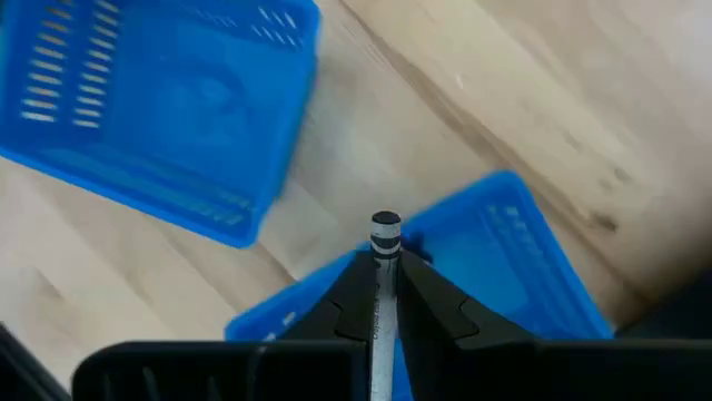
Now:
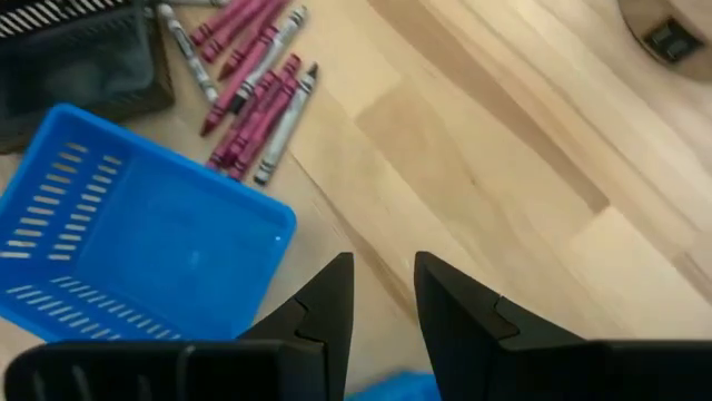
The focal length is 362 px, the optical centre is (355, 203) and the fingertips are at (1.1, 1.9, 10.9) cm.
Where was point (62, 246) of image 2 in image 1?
[85, 112]
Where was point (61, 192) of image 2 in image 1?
[64, 43]
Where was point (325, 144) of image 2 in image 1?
out of view
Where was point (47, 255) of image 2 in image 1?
[72, 120]
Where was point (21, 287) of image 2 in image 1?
[52, 150]
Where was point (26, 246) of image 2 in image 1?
[45, 108]
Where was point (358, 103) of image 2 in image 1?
out of view
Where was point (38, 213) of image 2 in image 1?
[47, 69]
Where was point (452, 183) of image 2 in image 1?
out of view
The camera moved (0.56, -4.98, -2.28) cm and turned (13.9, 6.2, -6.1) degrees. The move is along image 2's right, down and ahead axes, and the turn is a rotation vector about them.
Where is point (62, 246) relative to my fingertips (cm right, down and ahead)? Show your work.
Match in image 1: (85, 112)
Lens distortion: small
Without the rotation = (85, 112) rotated by (-13.9, -6.2, 6.1) degrees = (39, 166)
Disparity in y = 166 - 246 = -80 px
Pixels from centre = 166 - 203 = -37 px
Depth = (focal length * move down - pixels from centre * move ahead) / disparity = (362 * (-4.98) - (-37) * (-2.28)) / (-80) = (-1802.76 - 84.36) / (-80) = -1887.12 / (-80) = 23.6 cm
Right of the camera ≈ -19.4 cm
Down from the camera ≈ 2.8 cm
Offset = (right, down, depth) - fingertips = (-19.4, 2.8, 23.6) - (1.1, 1.9, 10.9) = (-20.5, 0.9, 12.7) cm
Would the fingertips close on that exact spot? no
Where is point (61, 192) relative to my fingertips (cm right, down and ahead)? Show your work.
Match in image 1: (64, 43)
Lens distortion: small
Without the rotation = (64, 43) rotated by (-13.9, -6.2, 6.1) degrees = (38, 99)
Disparity in y = 99 - 192 = -93 px
Pixels from centre = 99 - 203 = -104 px
Depth = (focal length * move down - pixels from centre * move ahead) / disparity = (362 * (-4.98) - (-104) * (-2.28)) / (-93) = (-1802.76 - 237.12) / (-93) = -2039.88 / (-93) = 21.9 cm
Right of the camera ≈ -18.0 cm
Down from the camera ≈ -0.7 cm
Offset = (right, down, depth) - fingertips = (-18.0, -0.7, 21.9) - (1.1, 1.9, 10.9) = (-19.1, -2.6, 11.0) cm
Would the fingertips close on that exact spot? no
